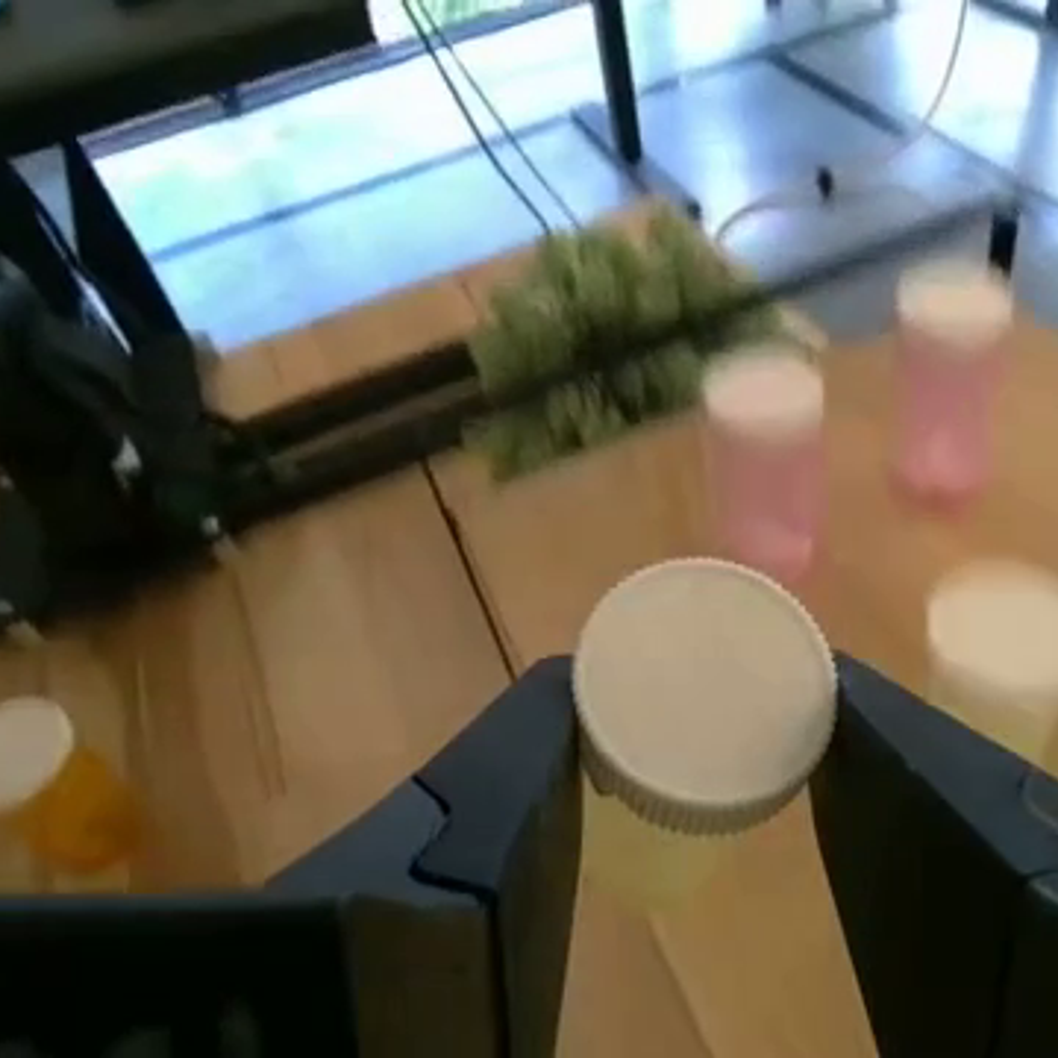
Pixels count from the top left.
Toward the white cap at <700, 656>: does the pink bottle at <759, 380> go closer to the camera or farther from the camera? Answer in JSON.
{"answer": "closer"}
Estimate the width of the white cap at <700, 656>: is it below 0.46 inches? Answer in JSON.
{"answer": false}
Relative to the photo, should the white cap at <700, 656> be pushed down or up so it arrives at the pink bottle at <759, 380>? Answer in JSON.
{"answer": "up"}
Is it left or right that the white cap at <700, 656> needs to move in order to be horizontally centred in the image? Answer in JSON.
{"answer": "left"}
